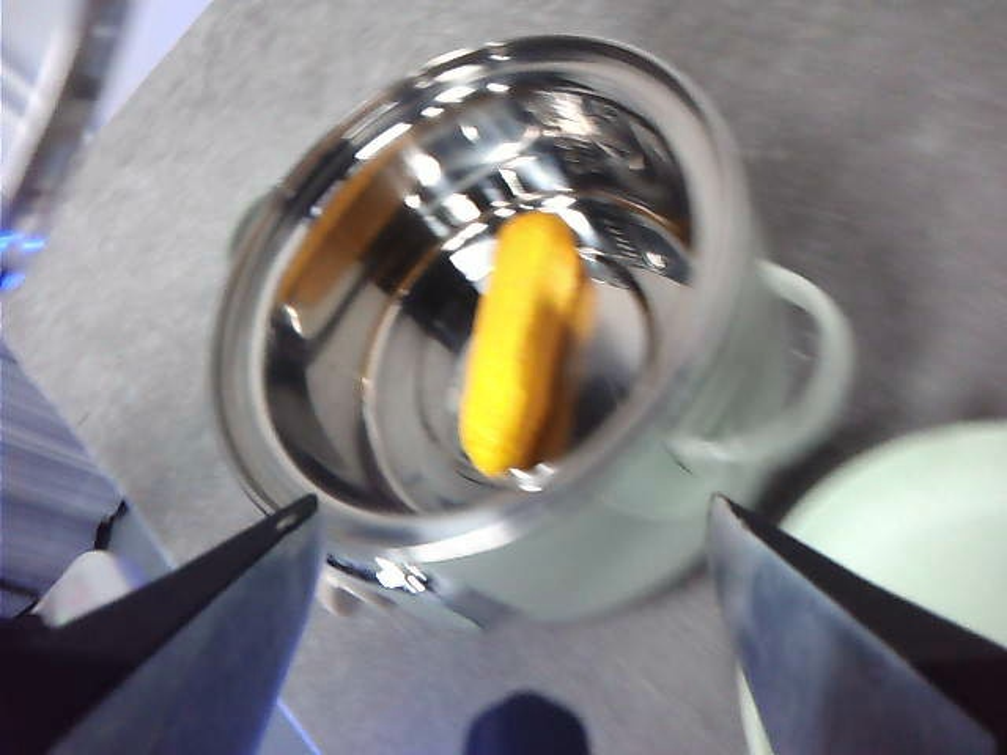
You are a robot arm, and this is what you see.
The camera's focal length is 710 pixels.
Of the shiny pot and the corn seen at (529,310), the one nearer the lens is the corn.
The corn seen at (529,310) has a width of 0.044m.
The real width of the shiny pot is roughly 0.220m.
